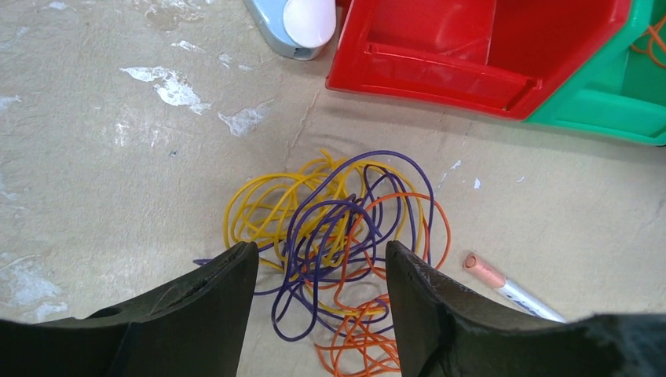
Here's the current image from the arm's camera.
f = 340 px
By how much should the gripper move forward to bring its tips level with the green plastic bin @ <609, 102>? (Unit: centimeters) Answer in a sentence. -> The axial distance from the jaws to the green plastic bin @ <609, 102> is 8.7 cm.
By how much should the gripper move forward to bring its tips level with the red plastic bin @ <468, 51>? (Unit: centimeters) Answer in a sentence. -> The axial distance from the jaws to the red plastic bin @ <468, 51> is 12.7 cm.
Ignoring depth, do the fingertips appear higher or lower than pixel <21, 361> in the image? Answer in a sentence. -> The fingertips are higher in the image.
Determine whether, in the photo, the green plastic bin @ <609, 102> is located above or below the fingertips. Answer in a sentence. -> In the photo, the green plastic bin @ <609, 102> is above the fingertips.
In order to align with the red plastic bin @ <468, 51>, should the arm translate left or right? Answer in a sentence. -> From the hand's current position, the red plastic bin @ <468, 51> is to the right.
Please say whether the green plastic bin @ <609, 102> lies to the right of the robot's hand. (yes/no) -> yes
